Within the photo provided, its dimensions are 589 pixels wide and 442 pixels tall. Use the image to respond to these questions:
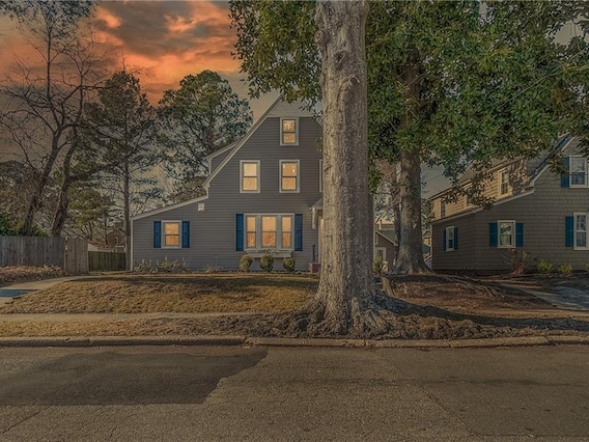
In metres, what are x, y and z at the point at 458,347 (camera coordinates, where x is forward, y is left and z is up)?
(6.70, -2.65, -2.03)

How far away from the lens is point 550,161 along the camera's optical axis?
1737cm

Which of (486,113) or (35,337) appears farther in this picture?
(486,113)

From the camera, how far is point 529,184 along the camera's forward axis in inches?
883

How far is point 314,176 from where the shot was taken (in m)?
21.0

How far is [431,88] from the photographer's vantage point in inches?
561

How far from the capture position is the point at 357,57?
25.2 feet

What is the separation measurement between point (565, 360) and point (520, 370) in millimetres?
1132

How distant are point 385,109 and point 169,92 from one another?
82.3ft

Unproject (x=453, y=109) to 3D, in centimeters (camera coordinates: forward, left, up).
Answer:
(1052, -403, 282)

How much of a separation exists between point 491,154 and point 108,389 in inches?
401

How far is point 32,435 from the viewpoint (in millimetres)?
3617

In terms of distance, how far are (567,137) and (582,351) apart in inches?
742

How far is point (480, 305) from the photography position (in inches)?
447

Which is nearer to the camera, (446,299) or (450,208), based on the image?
(446,299)

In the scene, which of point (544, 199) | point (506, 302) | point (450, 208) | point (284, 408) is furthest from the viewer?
point (450, 208)

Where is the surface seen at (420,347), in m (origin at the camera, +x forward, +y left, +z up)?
(6.67, -2.02, -2.02)

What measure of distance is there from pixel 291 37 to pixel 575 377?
412 inches

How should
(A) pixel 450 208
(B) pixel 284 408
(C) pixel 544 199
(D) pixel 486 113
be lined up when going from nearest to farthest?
(B) pixel 284 408
(D) pixel 486 113
(C) pixel 544 199
(A) pixel 450 208

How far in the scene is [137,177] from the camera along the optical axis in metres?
33.5

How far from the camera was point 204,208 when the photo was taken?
21301 millimetres

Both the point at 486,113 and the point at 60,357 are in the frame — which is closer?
the point at 60,357

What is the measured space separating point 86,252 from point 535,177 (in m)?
24.1
